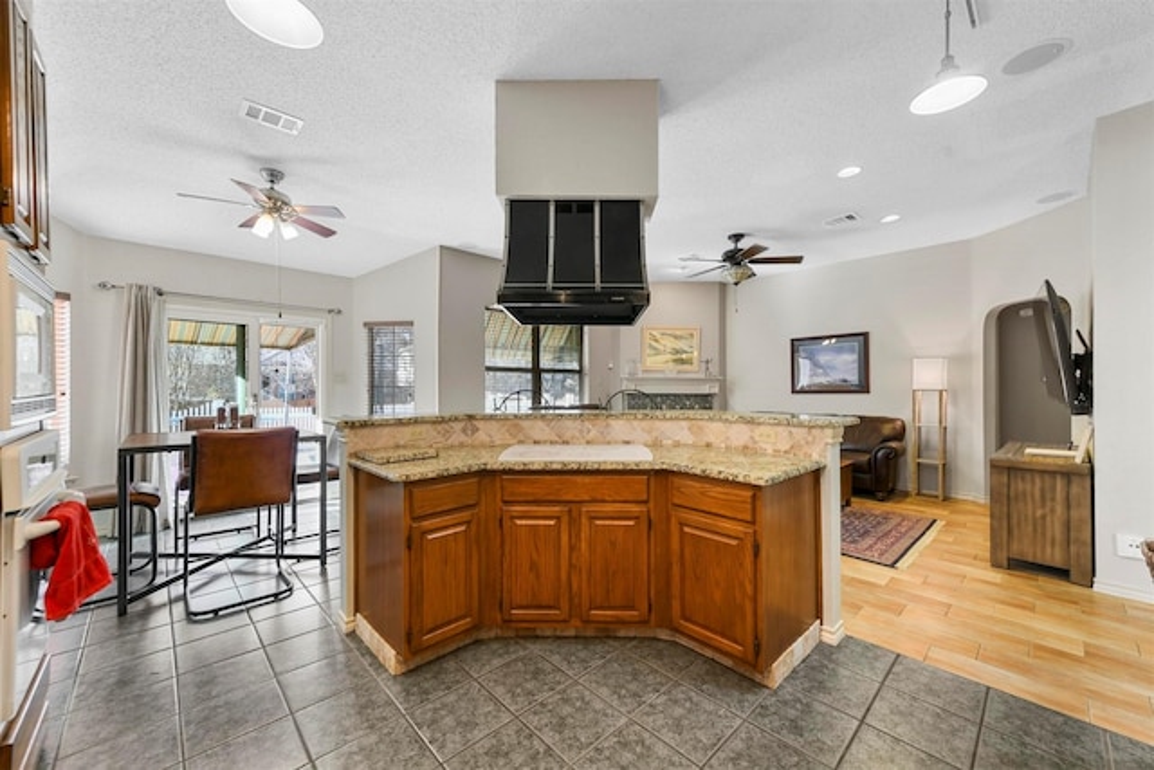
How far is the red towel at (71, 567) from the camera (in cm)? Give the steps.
Edges: (48, 509), (82, 604)
Actual size ≈ 28.9 cm
Apparent size = √((82 − 48)² + (604 − 509)²) = 101 px
Focal length ≈ 470 px
Distance from the camera = focal length × actual size ÷ apparent size = 470 × 28.9 ÷ 101 = 134.5 cm
